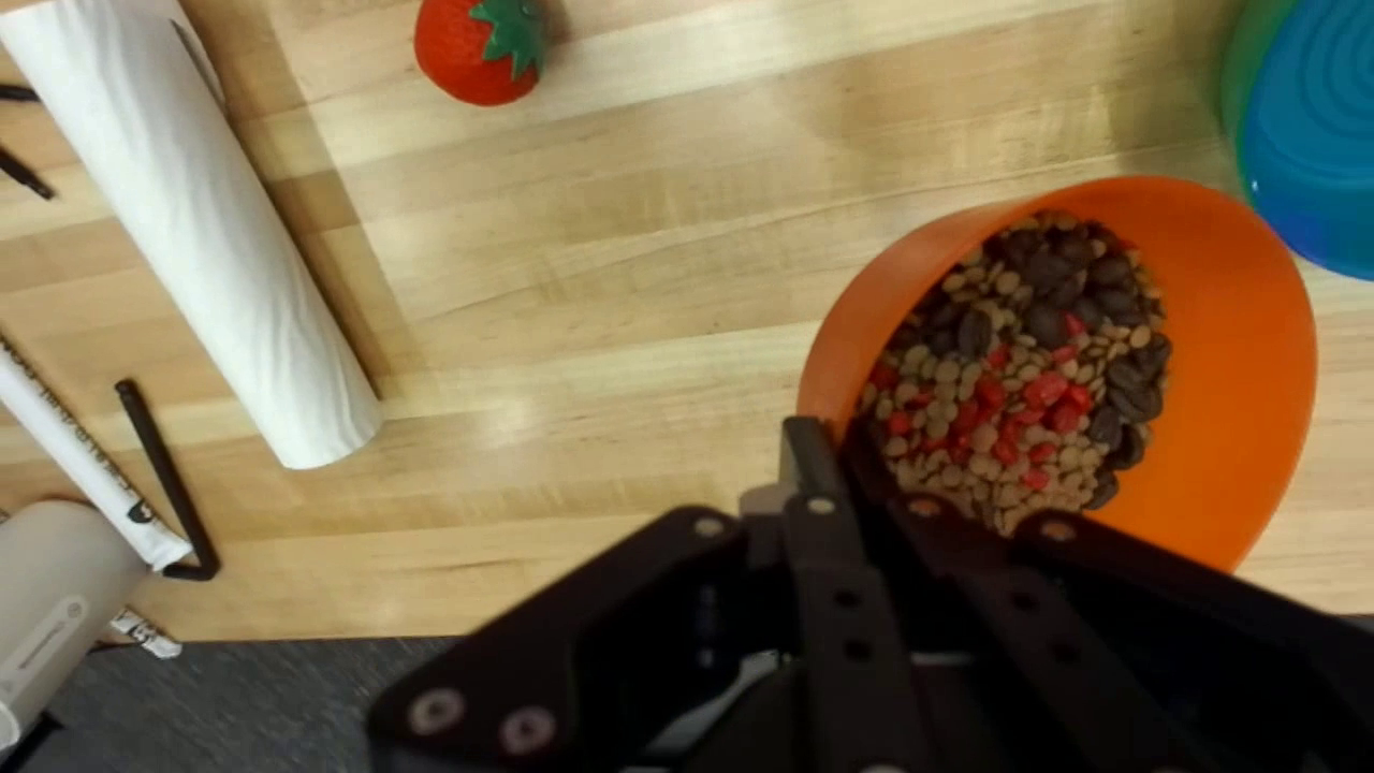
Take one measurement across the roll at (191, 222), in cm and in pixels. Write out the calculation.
Physical span ≈ 5.4 cm
Endpoints: (142, 255), (259, 178)
Apparent span = √((259 - 142)² + (255 - 178)²) = 140 px
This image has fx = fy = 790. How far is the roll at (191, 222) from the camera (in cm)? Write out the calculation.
Distance = focal length · physical span / apparent span = 790 · 5.4 / 140 = 30.5 cm
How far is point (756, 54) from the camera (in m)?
0.285
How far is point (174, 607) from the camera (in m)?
0.555
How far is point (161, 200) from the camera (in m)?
0.300
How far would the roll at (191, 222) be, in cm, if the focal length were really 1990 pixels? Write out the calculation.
Distance = focal length · physical span / apparent span = 1990 · 5.4 / 140 = 76.8 cm
